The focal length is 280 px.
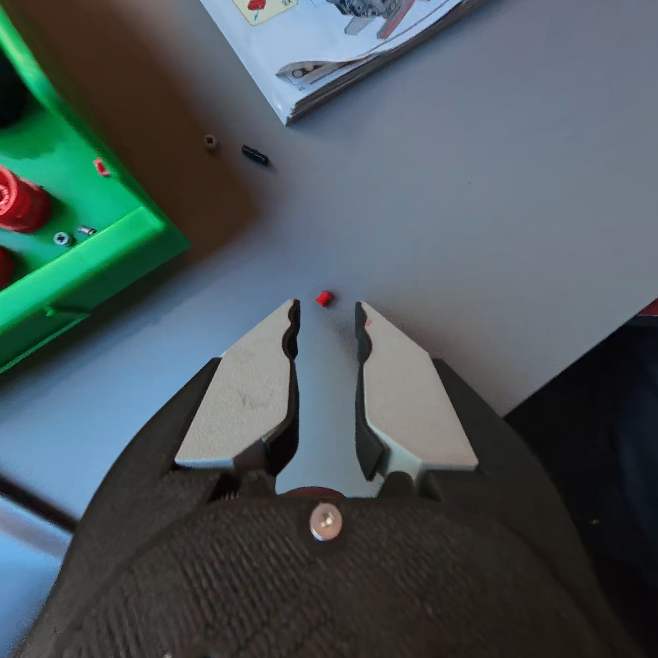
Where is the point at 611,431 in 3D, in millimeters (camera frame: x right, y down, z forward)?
(263, 96, 257)

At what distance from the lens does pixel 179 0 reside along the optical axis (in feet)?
0.575

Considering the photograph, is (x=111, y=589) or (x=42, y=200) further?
(x=42, y=200)

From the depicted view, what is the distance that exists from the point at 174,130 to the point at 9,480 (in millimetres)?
230

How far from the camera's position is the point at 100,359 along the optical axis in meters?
0.166

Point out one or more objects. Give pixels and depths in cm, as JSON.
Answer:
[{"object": "small red bush", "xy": [325, 297], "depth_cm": 17.1}, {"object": "green tray", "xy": [89, 256], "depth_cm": 11.7}, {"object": "black pin", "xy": [254, 155], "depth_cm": 17.0}, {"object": "tan bush", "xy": [211, 142], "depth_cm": 17.4}]

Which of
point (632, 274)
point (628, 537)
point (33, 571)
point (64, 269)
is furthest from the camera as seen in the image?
point (628, 537)

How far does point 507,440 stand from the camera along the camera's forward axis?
0.223 ft

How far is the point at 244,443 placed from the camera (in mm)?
67

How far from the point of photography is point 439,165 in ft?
0.605

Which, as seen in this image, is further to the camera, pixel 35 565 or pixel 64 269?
pixel 35 565

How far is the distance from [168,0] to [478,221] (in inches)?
9.58

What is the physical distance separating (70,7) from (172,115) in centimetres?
8.9

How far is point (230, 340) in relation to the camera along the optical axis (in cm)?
17.2

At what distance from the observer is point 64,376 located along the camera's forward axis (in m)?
0.164

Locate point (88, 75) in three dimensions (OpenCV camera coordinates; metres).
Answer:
(-0.148, -0.156, 0.170)

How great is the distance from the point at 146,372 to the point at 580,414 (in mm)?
376

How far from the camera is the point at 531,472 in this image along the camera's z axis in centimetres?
6.1
